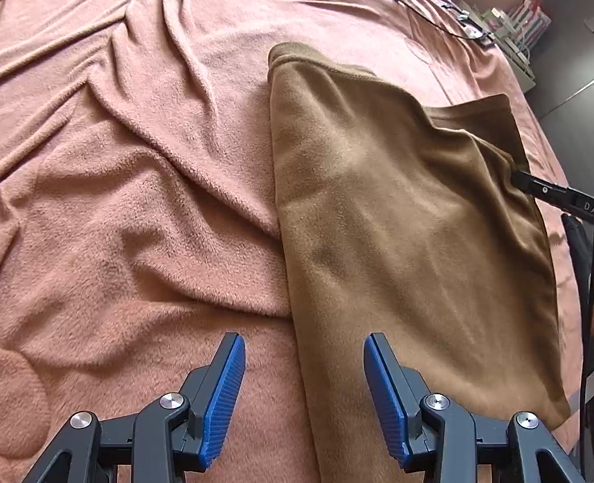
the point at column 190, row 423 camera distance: 2.7 inches
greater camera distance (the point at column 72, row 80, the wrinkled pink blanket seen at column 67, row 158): the point at column 72, row 80
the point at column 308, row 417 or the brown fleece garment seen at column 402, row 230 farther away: the brown fleece garment seen at column 402, row 230
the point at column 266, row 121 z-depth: 7.7 inches
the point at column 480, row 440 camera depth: 2.4 inches
